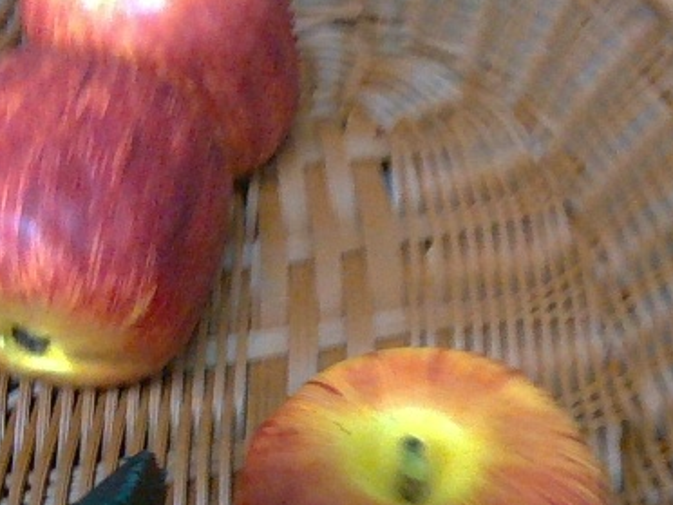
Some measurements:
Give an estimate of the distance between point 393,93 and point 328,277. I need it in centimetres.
around 7.7 centimetres
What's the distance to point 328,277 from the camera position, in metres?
around 0.208 metres
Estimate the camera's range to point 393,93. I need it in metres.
around 0.250 metres
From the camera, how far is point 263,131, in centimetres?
around 20.0 centimetres
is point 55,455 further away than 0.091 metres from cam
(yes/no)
yes
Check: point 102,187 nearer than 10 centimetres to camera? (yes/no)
no
